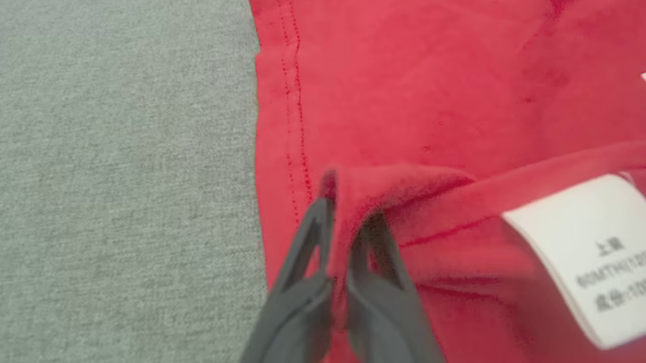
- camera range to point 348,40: 19.9 centimetres
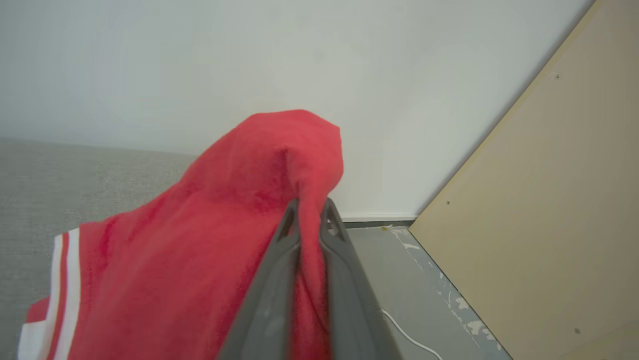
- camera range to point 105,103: 40.2 centimetres
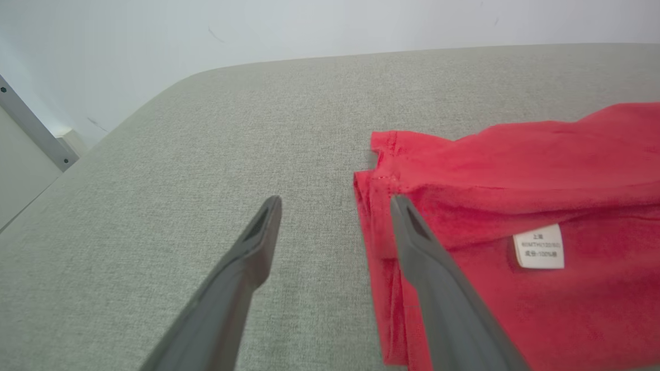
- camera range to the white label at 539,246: 13.8 centimetres
